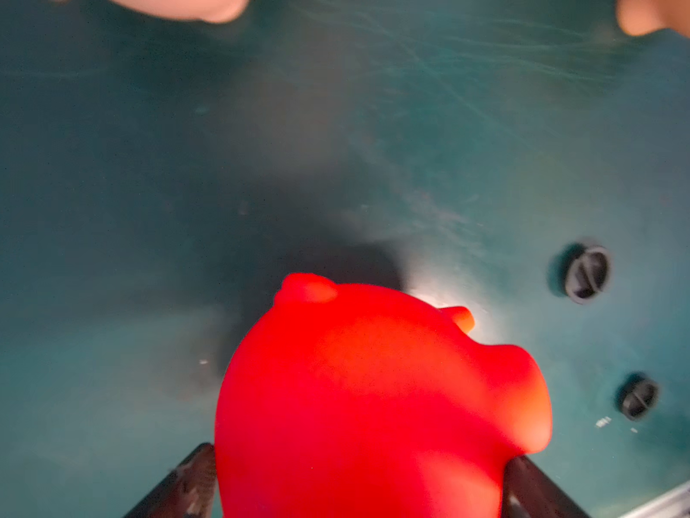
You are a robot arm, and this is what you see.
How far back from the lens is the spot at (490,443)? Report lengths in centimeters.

7.5 centimetres

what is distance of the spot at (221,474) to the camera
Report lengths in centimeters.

8.4 centimetres

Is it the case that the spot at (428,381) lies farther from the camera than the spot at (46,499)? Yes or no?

no

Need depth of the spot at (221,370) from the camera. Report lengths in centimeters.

14.9 centimetres

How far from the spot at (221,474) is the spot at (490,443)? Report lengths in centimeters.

7.7 centimetres

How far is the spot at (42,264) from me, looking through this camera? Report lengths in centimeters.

12.2 centimetres

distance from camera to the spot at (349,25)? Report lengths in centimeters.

12.5 centimetres

